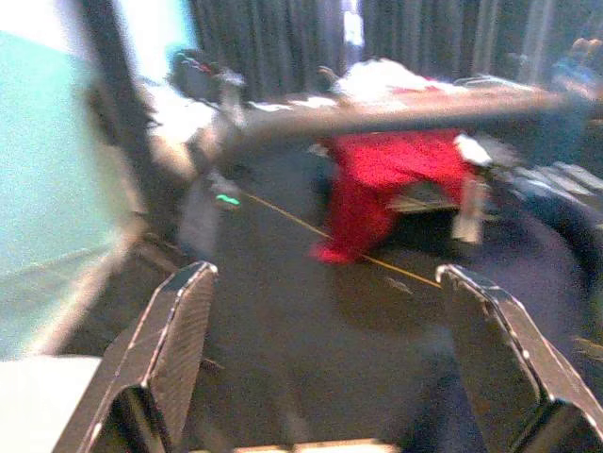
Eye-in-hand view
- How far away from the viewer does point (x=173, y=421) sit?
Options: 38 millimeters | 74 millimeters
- 74 millimeters
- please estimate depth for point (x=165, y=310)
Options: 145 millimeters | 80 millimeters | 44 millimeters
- 80 millimeters
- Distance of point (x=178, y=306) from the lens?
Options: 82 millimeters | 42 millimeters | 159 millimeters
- 82 millimeters
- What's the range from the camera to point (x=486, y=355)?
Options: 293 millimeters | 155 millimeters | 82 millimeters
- 82 millimeters
